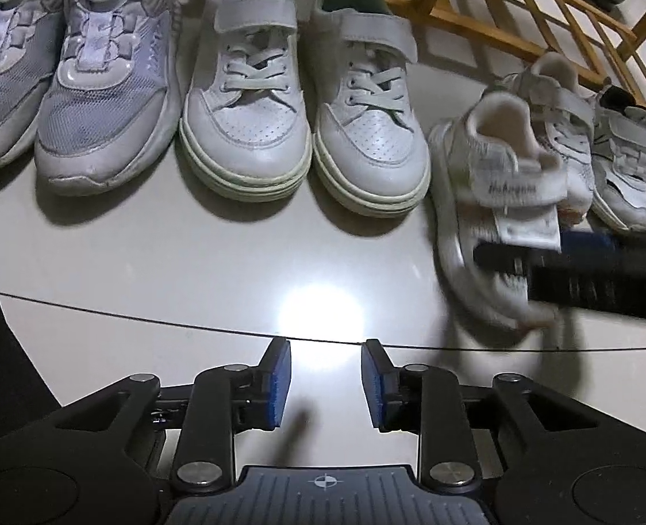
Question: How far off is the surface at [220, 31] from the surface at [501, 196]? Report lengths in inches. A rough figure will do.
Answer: It's about 8 in.

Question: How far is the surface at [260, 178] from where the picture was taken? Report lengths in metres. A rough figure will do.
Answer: I'd say 0.23 m.

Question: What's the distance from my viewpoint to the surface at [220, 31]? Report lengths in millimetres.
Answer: About 228 mm from the camera.

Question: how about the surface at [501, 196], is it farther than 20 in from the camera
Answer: no

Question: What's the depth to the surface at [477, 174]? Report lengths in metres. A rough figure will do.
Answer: That's 0.24 m.

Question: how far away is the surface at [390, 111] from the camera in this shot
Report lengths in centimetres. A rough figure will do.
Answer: Somewhere near 26 cm.

